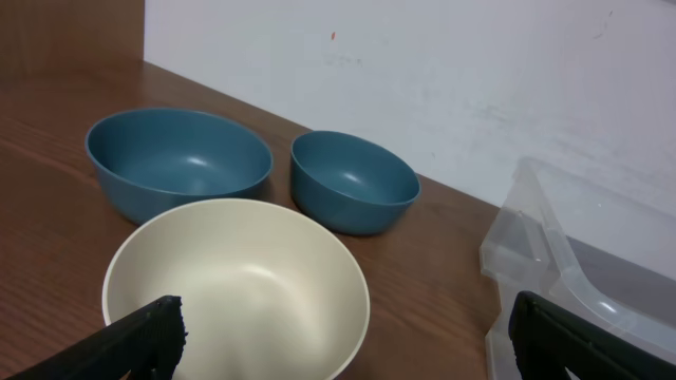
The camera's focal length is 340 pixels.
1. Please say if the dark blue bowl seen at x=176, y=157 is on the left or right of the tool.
Going by the photo, left.
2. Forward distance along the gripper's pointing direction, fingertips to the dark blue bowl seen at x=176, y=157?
Looks like 308 millimeters.
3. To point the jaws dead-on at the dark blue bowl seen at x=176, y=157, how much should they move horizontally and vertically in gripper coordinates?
It's 193 millimeters to the left and 70 millimeters down in the gripper's frame.
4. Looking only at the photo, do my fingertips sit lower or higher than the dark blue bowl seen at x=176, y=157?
In the photo, the fingertips appear lower than the dark blue bowl seen at x=176, y=157.
